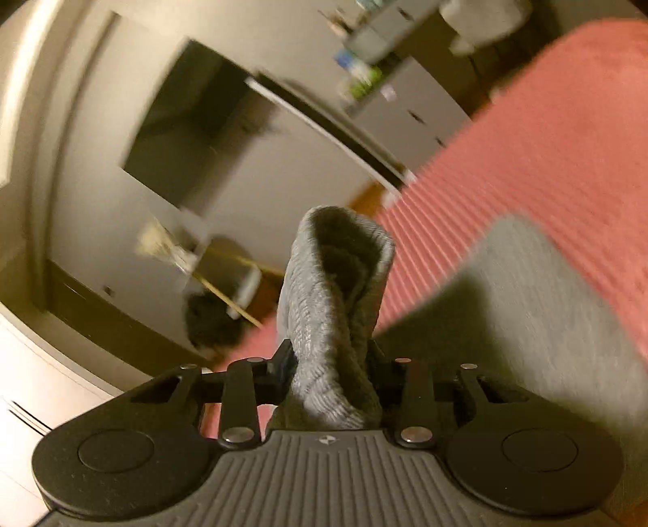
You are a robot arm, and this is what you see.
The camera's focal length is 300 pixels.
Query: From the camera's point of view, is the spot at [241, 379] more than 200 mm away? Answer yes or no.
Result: No
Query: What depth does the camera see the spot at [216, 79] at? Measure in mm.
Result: Estimated at 1339 mm.
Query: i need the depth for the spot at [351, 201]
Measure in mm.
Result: About 1900 mm from the camera.
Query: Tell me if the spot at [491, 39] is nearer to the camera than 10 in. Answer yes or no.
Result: No
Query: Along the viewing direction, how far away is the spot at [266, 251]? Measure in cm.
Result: Around 211.2 cm.
